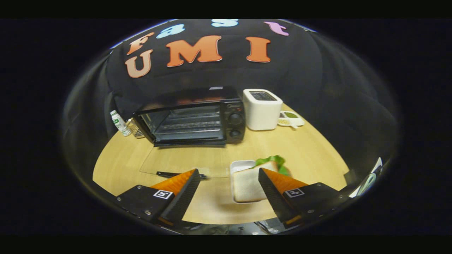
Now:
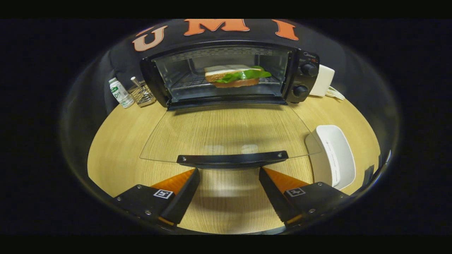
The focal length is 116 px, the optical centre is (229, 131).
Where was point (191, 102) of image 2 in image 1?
[167, 142]
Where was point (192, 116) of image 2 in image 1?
[169, 151]
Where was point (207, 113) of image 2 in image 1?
[177, 149]
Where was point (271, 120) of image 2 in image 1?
[215, 155]
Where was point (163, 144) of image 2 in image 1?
[151, 167]
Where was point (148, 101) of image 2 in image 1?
[142, 135]
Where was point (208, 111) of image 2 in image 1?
[178, 148]
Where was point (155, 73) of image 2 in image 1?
[143, 123]
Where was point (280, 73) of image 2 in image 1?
[221, 121]
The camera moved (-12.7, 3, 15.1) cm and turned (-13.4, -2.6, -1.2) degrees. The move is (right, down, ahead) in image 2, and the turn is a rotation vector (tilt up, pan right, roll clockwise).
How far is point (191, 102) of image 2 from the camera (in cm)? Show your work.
Match in image 1: (167, 142)
Lens distortion: too large to triangulate
Depth by eye ≈ 26.3 cm
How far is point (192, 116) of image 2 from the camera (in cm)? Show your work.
Match in image 1: (169, 151)
Lens distortion: too large to triangulate
Depth by eye ≈ 27.5 cm
